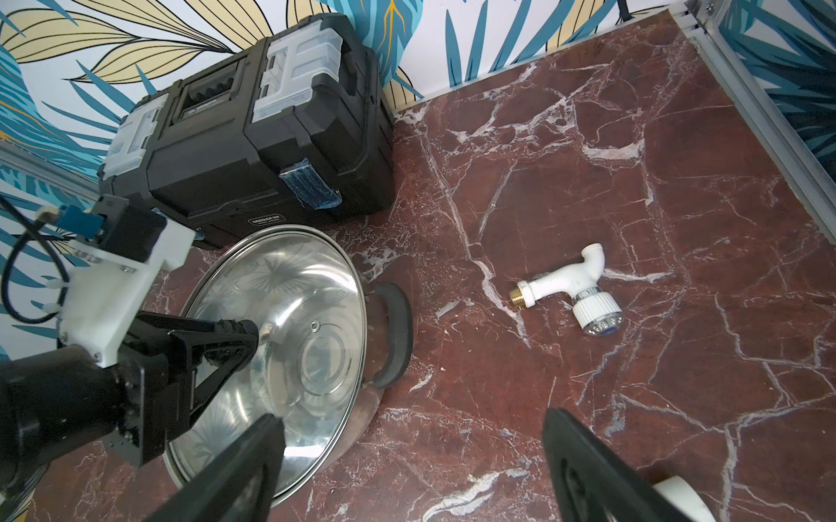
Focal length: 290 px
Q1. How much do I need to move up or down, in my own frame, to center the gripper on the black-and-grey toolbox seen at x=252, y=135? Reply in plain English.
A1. About 2.1 inches up.

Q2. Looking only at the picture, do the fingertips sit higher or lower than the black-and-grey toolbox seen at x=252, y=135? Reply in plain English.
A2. The fingertips are lower in the picture.

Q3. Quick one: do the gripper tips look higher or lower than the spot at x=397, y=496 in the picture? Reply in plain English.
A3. In the picture, the gripper tips appear higher than the spot at x=397, y=496.

